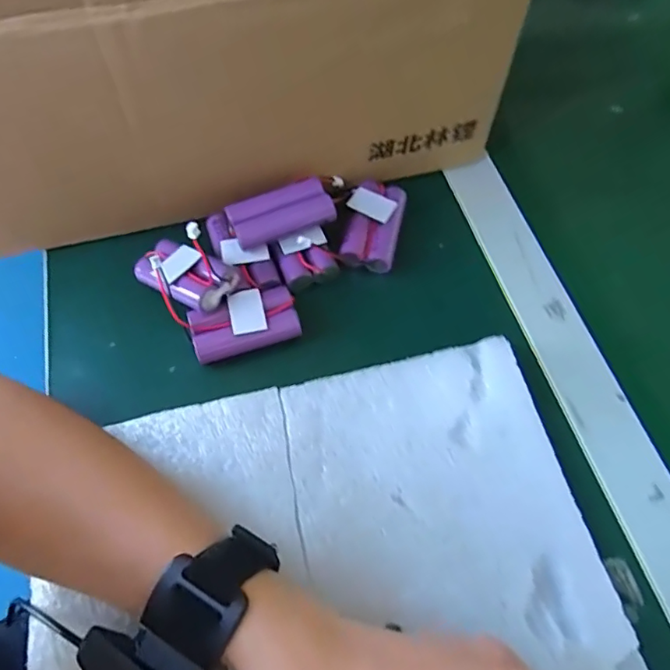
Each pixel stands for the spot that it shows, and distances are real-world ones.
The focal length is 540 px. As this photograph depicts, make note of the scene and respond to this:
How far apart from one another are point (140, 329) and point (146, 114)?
130mm

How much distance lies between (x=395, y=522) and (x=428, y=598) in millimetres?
39

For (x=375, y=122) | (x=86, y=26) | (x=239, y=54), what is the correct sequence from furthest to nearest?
(x=375, y=122)
(x=239, y=54)
(x=86, y=26)

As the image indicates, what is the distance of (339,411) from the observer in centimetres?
31.0

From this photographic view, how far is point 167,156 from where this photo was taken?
324 mm

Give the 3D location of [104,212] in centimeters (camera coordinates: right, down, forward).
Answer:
(-15.2, -8.1, 35.0)

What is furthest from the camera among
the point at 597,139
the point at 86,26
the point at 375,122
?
the point at 597,139

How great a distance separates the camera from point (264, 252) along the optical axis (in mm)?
353

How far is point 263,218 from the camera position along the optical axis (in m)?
0.348

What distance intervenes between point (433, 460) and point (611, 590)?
0.105 m

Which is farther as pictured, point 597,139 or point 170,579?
point 597,139

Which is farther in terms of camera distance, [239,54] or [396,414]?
[396,414]

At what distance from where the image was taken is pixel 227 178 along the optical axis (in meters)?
0.358

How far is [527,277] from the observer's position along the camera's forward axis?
380mm

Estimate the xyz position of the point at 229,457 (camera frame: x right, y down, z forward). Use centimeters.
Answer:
(-5.8, 6.8, 29.6)

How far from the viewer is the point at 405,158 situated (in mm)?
390

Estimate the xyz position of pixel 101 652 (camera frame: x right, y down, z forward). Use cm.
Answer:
(-10.0, 13.6, 22.8)

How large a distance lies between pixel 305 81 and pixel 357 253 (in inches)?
4.41

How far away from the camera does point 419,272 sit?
377 millimetres

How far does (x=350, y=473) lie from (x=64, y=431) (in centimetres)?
14.9

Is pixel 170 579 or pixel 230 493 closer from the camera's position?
pixel 170 579

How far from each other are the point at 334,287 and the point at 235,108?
0.128 m

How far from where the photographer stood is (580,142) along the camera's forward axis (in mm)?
1449
